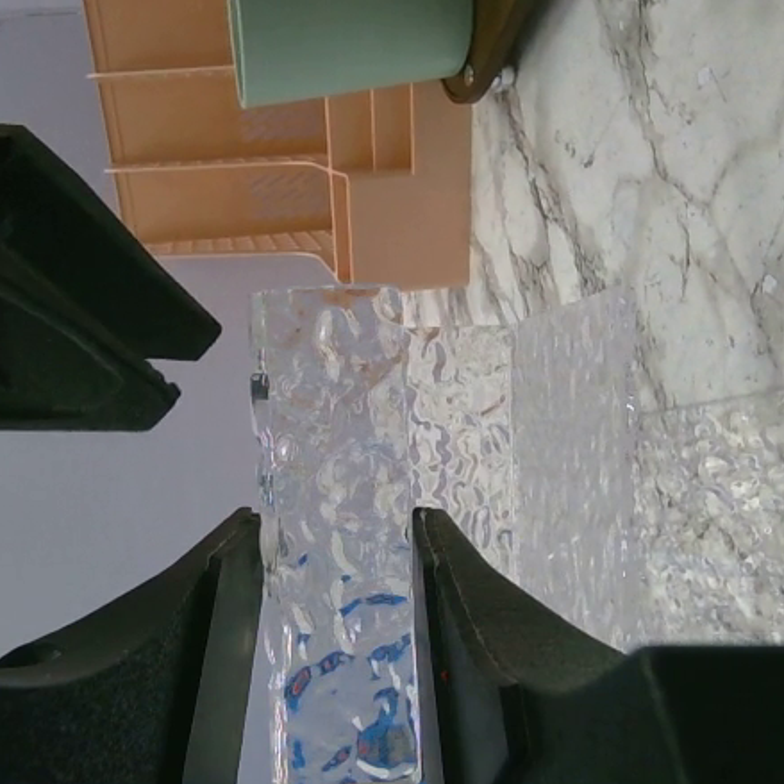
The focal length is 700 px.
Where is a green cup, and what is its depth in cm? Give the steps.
Location: (304, 49)
Endpoints: (234, 51), (467, 51)
Size in pixels = 467 − 234 = 233 px
Actual size ≈ 13.0 cm
Distance = focal length × actual size ÷ size in pixels = 700 × 13.0 ÷ 233 = 39.1 cm
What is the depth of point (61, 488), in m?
0.737
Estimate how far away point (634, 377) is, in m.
0.321
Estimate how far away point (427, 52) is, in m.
0.384
